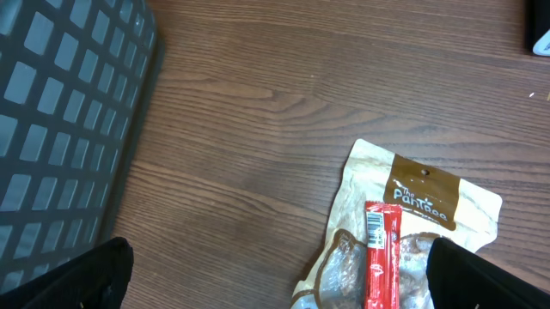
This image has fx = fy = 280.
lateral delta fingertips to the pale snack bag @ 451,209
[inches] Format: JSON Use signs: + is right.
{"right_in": 6.7}
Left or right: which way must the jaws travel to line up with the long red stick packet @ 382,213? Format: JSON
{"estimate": "right"}
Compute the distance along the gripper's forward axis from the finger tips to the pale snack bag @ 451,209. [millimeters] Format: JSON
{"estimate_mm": 147}
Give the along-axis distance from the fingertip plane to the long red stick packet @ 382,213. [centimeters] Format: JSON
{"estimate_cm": 14.2}
